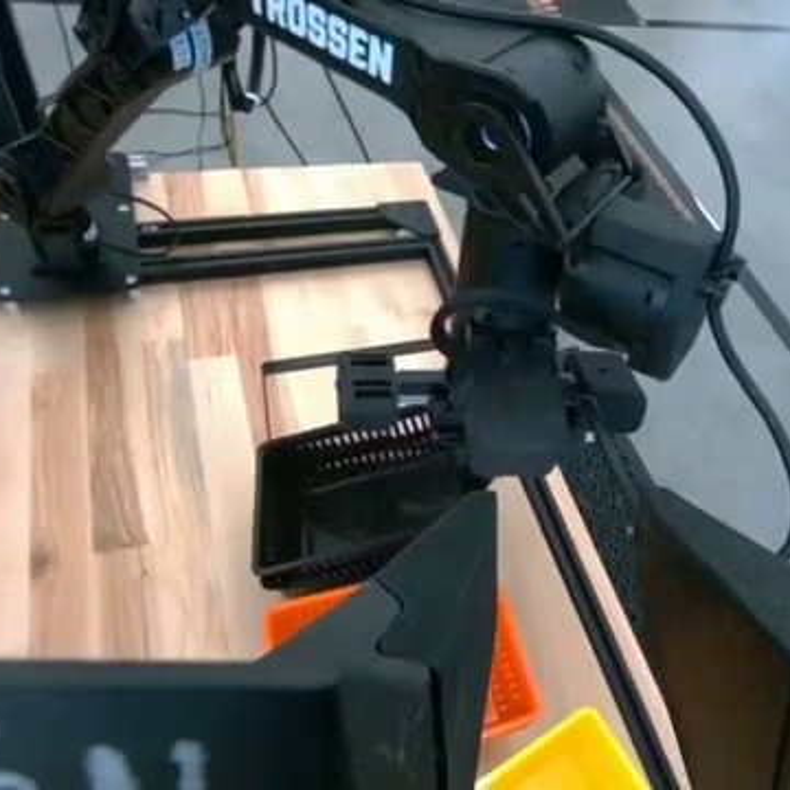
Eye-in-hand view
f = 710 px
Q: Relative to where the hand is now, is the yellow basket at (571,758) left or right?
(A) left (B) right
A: B
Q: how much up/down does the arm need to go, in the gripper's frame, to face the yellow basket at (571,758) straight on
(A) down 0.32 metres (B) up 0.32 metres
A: A
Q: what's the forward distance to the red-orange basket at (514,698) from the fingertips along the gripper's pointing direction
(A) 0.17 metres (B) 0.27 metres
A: B
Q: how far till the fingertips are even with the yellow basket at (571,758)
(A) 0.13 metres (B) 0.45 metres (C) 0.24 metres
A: C
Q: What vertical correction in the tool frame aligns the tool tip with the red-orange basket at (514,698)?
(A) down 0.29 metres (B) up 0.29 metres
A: A
